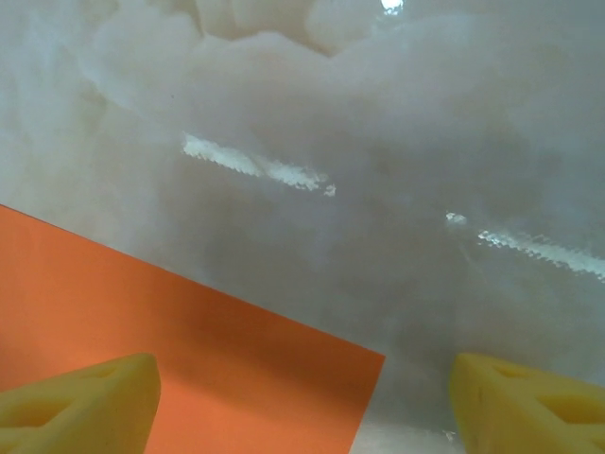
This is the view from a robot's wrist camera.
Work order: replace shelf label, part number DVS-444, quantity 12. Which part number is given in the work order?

DVS-444

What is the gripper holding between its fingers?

Nothing; the fingers are apart

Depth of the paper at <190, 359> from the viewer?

around 0.108 metres

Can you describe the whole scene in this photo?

A flat orange sheet with straight edges lies on a glossy, pale, marble-like surface that reflects streaks of light. Two yellow gripper fingers reach in from the lower left and lower right corners.

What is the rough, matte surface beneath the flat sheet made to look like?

The surface is actually glossy rather than matte, and it looks like pale marble.

